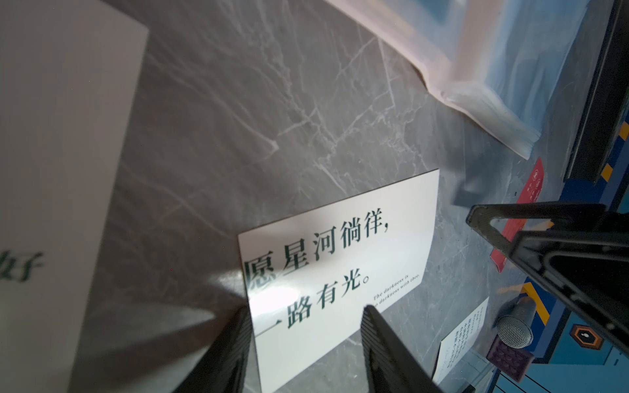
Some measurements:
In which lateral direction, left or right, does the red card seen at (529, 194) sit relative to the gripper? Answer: right
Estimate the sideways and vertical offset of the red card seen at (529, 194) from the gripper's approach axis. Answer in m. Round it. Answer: right by 0.31 metres, down by 0.05 metres
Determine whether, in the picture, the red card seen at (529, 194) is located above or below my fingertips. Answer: above
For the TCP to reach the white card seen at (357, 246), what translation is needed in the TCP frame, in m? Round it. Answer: right by 0.03 metres, up by 0.00 metres, forward by 0.04 metres
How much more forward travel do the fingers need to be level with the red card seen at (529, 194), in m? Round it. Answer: around 0.21 metres
